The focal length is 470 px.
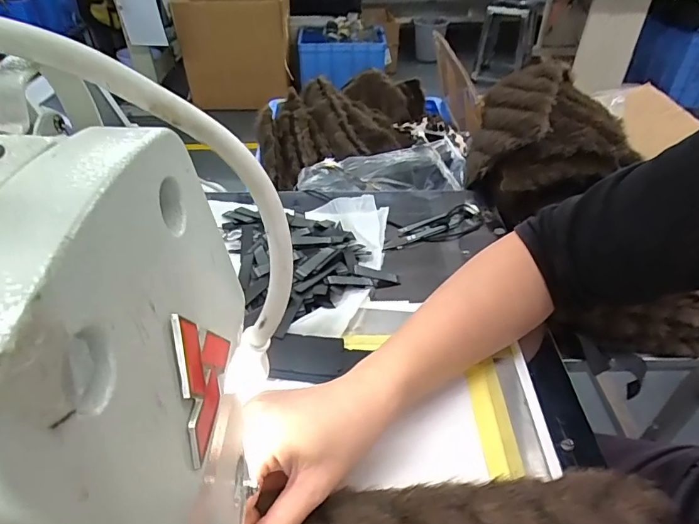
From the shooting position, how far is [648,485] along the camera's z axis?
291mm

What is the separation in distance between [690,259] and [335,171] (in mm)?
405

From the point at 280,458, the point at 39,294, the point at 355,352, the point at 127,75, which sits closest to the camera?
the point at 39,294

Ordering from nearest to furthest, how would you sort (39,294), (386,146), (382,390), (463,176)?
1. (39,294)
2. (382,390)
3. (463,176)
4. (386,146)

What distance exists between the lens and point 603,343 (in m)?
0.709

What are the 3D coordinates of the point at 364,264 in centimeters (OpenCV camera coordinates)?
(1.5, 0.2, 46.3)

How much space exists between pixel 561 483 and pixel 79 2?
9.322 feet

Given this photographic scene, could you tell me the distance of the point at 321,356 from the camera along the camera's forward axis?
1.221ft

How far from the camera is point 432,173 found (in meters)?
0.669

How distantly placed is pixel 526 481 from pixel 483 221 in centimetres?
30.6

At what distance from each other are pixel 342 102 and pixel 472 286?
0.546 m

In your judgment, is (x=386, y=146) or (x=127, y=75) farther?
(x=386, y=146)

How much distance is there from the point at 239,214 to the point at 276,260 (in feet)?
1.209

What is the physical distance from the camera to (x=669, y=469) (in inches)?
16.23

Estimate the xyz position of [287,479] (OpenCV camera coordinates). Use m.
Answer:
(-0.035, 0.124, 0.269)

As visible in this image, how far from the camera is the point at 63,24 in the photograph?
7.532 feet

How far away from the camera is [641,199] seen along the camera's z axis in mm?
305

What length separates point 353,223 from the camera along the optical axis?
0.495 m

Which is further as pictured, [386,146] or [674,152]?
[386,146]

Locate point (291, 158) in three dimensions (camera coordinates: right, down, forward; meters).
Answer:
(-0.093, -0.166, 0.754)

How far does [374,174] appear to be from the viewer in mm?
638

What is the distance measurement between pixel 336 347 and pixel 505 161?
0.315 m

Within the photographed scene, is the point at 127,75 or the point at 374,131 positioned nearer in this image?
the point at 127,75
